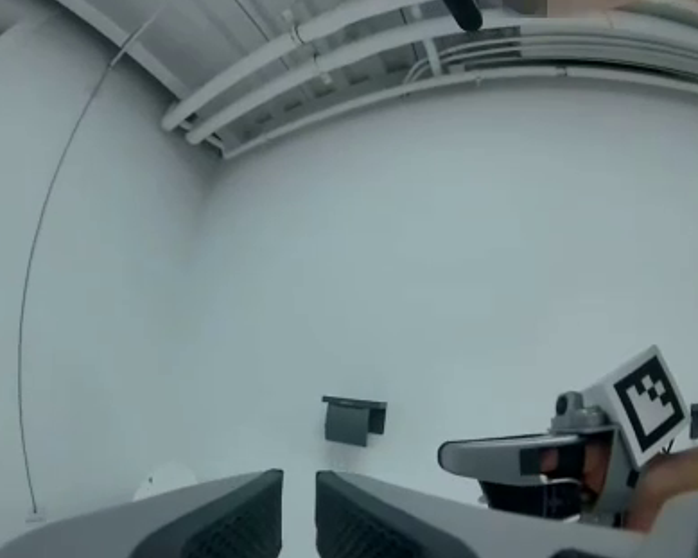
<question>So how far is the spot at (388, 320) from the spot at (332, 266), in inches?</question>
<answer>about 12.5 in</answer>
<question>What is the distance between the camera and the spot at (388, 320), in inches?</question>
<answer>about 35.5 in</answer>
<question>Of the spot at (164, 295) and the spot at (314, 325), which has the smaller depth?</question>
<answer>the spot at (314, 325)</answer>
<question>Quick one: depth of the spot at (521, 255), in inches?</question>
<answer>about 33.5 in</answer>
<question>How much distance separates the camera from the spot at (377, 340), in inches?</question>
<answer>about 34.7 in</answer>
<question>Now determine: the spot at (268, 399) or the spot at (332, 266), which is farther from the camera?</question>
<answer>the spot at (332, 266)</answer>
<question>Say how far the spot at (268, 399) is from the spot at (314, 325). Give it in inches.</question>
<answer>about 13.2 in</answer>
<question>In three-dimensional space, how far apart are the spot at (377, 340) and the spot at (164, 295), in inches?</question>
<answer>about 45.7 in</answer>
